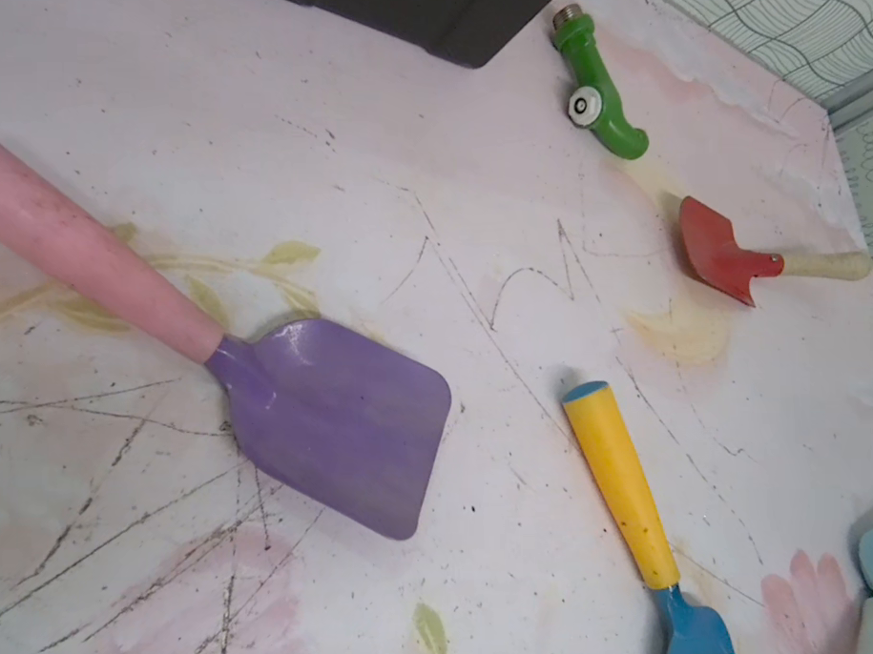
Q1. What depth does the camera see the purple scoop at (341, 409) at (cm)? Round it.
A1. About 27 centimeters

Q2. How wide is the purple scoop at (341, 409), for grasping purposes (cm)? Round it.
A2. About 7 centimeters

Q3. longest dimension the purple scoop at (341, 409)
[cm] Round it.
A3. About 10 centimeters

